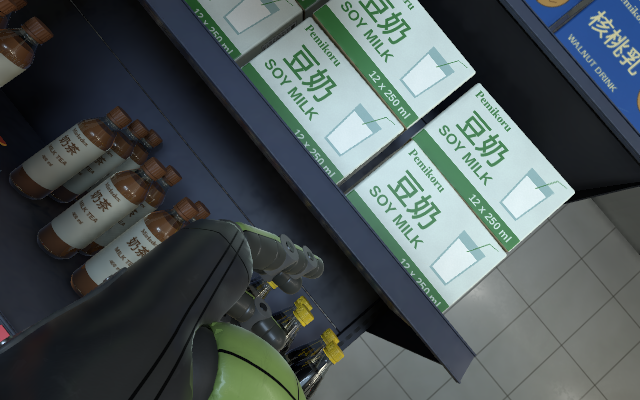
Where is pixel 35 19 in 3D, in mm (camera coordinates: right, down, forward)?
(-411, -261, 518)

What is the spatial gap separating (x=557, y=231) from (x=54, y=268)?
2512 millimetres

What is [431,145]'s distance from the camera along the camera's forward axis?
0.507 m

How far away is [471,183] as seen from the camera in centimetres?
50.4

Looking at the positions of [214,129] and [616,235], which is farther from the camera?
[616,235]

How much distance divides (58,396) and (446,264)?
1.594 feet

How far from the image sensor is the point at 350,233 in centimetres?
42.5

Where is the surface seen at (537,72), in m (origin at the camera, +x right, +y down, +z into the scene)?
(0.317, -0.186, 0.523)

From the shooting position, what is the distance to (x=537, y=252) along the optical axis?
219.5 centimetres

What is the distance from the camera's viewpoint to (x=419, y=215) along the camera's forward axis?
0.493m

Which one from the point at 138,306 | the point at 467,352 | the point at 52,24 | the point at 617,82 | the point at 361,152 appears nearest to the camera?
the point at 138,306

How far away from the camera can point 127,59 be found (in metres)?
0.799

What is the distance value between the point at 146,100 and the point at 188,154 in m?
0.153

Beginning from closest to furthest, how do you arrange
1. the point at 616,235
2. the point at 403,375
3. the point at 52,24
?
the point at 52,24, the point at 403,375, the point at 616,235

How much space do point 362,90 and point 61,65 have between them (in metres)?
0.707

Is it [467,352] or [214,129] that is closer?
[467,352]

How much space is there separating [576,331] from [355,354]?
4.426 ft

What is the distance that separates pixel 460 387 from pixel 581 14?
2.121 meters

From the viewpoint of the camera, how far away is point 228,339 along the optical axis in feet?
0.305

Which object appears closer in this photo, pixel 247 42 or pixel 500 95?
pixel 247 42

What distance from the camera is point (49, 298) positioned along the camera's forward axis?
0.460 m

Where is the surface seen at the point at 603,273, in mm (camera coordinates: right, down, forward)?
(1744, 452, 2206)

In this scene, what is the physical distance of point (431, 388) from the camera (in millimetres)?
2093
